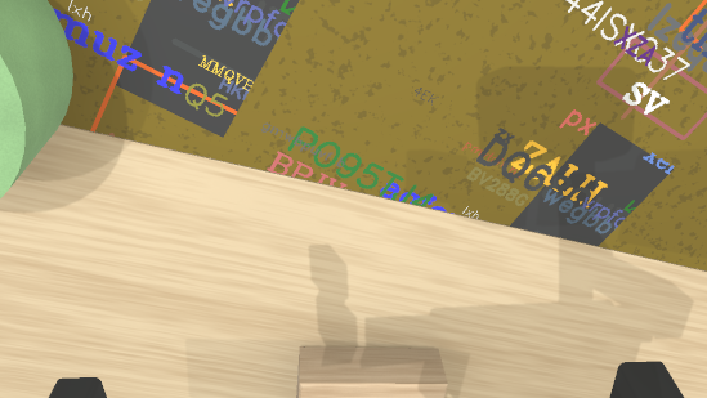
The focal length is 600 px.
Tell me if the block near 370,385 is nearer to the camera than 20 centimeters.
No

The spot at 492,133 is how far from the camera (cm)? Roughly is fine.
I'd say 26 centimeters.

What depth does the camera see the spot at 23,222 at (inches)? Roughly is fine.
The camera is 10 inches from the spot at 23,222.

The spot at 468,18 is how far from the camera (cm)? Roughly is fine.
That's 23 centimeters.

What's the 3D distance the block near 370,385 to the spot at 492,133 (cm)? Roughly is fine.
It's about 14 centimeters.

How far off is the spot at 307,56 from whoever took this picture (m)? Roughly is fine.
The camera is 0.24 meters from the spot at 307,56.

